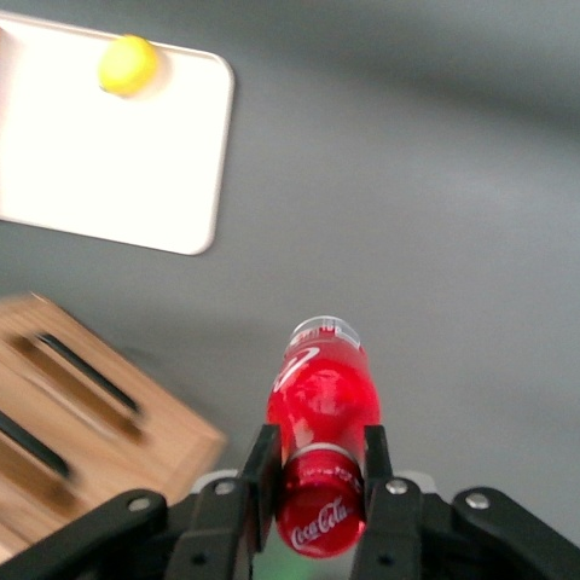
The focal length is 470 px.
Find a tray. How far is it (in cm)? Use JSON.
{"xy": [96, 163], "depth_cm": 61.8}
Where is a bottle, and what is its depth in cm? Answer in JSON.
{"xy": [322, 404], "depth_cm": 16.1}
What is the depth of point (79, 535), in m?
0.09
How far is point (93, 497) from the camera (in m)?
0.42
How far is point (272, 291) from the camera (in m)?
0.64
